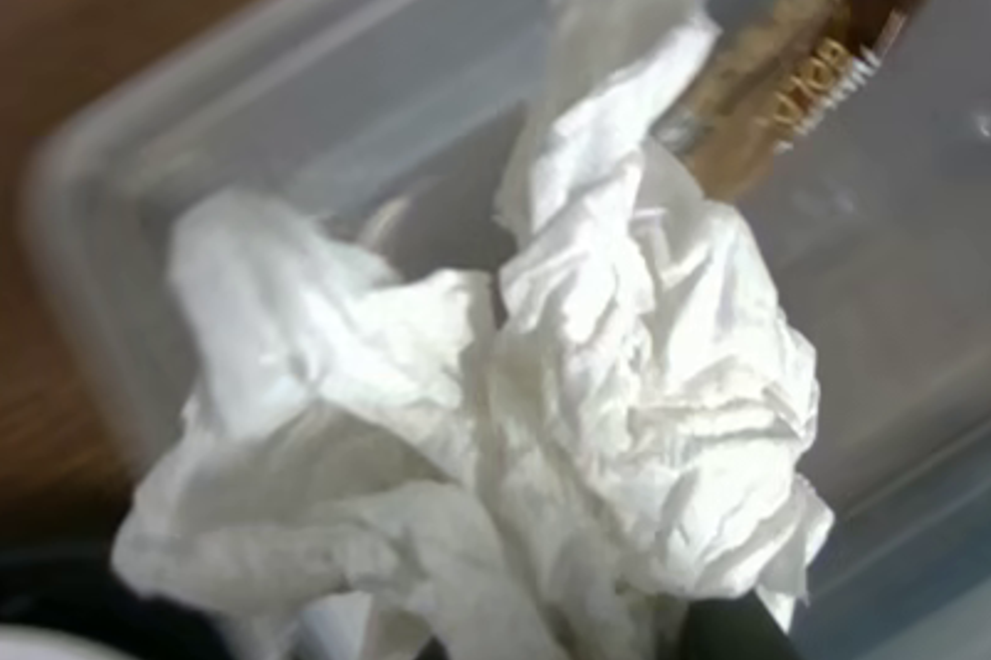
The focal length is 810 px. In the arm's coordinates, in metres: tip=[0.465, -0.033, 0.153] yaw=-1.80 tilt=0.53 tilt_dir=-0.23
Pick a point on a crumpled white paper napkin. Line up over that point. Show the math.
Crumpled white paper napkin: pixel (542, 414)
Where the gripper would land: (606, 556)
Error right in the image ≈ -0.008 m
Error up in the image ≈ 0.017 m
Image right, in the arm's axes = (cos(yaw), sin(yaw)) = (cos(-1.80), sin(-1.80)) = (-0.227, -0.974)
Image up, in the arm's axes = (-sin(yaw), cos(yaw)) = (0.974, -0.227)
Move = error right × image right + error up × image up = -0.008 × (-0.227, -0.974) + 0.017 × (0.974, -0.227) = (0.018, 0.004) m
Target = tip + move = (0.465, -0.033) + (0.018, 0.004) = (0.483, -0.029) m
Length of the move = √(0.018² + 0.004²) = 0.018 m
Already lined up (within 0.02 m)? 0.018 < 0.02, so yes
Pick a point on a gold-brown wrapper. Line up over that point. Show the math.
Gold-brown wrapper: pixel (799, 43)
Where the gripper would land: (606, 556)
Error right in the image ≈ 0.058 m
Error up in the image ≈ 0.116 m
Image right, in the arm's axes = (cos(yaw), sin(yaw)) = (cos(-1.80), sin(-1.80)) = (-0.227, -0.974)
Image up, in the arm's axes = (-sin(yaw), cos(yaw)) = (0.974, -0.227)
Move = error right × image right + error up × image up = 0.058 × (-0.227, -0.974) + 0.116 × (0.974, -0.227) = (0.100, -0.083) m
Target = tip + move = (0.465, -0.033) + (0.100, -0.083) = (0.565, -0.116) m
Length of the move = √(0.100² + (-0.083)²) = 0.130 m
Already lined up (within 0.02 m)? 0.130 ≥ 0.02, so no
